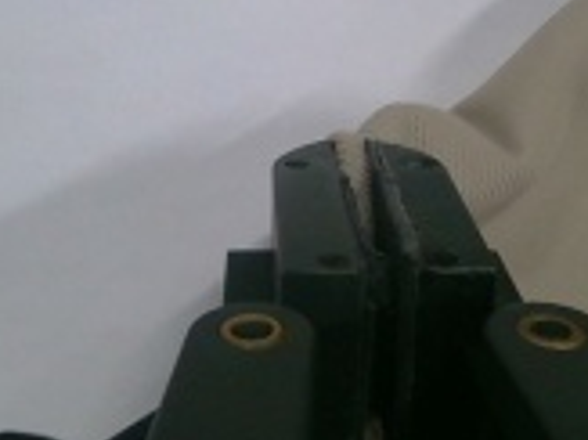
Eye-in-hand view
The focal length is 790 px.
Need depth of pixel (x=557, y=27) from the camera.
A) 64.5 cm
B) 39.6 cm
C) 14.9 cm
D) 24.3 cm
C) 14.9 cm
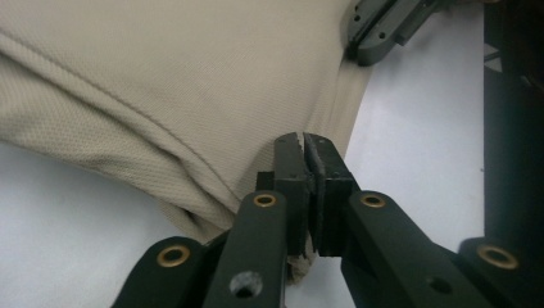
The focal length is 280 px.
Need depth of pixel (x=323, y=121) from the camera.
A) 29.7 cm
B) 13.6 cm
B) 13.6 cm
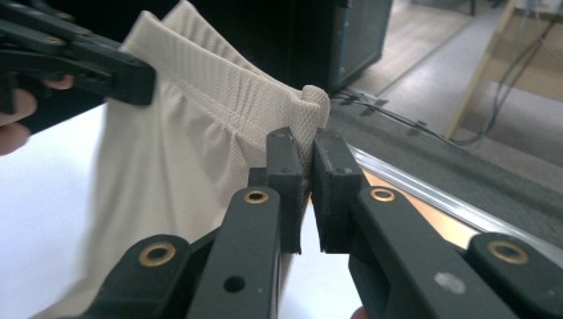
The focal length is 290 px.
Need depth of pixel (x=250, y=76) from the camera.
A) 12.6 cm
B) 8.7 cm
A) 12.6 cm
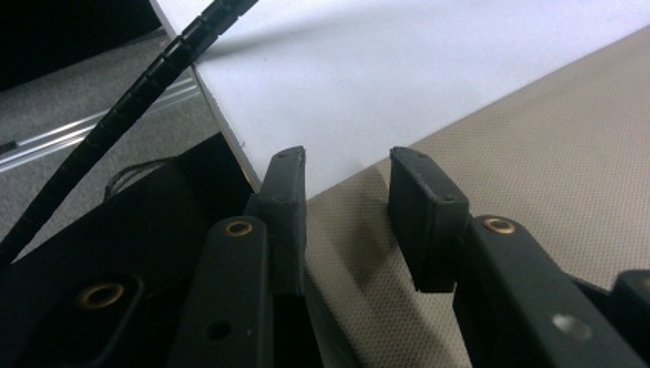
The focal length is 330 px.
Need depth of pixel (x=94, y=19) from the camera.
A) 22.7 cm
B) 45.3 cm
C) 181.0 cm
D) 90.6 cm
D) 90.6 cm
